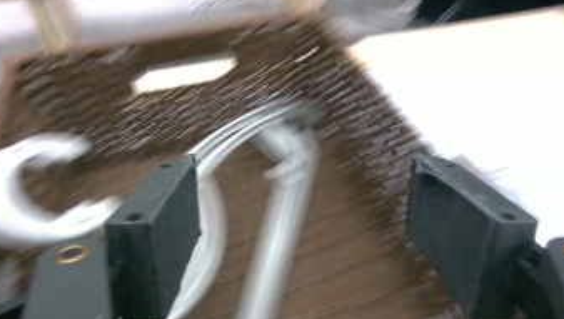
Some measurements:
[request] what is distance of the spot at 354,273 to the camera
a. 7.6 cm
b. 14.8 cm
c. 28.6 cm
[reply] c
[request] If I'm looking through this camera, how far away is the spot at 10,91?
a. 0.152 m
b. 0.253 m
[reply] b
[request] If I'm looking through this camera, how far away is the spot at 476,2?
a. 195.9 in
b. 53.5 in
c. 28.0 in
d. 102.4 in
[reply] b
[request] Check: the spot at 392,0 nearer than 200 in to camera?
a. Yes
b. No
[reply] a
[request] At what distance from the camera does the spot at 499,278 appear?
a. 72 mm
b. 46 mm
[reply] a
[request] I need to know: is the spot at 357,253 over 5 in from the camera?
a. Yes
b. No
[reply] a
